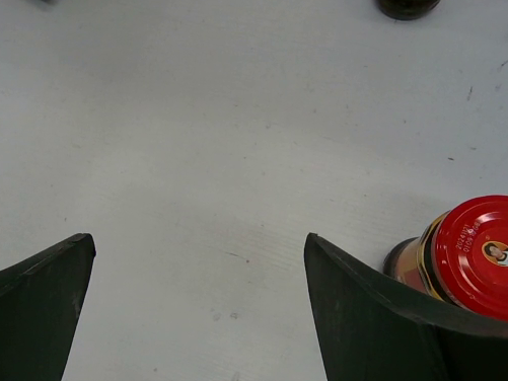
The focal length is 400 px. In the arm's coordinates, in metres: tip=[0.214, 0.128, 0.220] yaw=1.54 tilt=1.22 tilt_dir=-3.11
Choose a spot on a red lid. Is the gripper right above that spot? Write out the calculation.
Red lid: at (488, 238)
Where the gripper would land: (248, 295)
Offset right in the image ≈ 0.135 m
Offset up in the image ≈ 0.014 m
Image right, in the arm's axes = (cos(yaw), sin(yaw)) = (cos(1.54), sin(1.54)) = (0.031, 1.000)
Image up, in the arm's axes = (-sin(yaw), cos(yaw)) = (-1.000, 0.031)
Move = offset right · image right + offset up · image up = 0.135 · (0.031, 1.000) + 0.014 · (-1.000, 0.031) = (-0.010, 0.135) m
New position = tip + move = (0.214, 0.128) + (-0.010, 0.135) = (0.204, 0.263) m
Length of the move = √((-0.010)² + 0.135²) = 0.135 m
Lined up (within 0.02 m)? 0.135 ≥ 0.02, so no
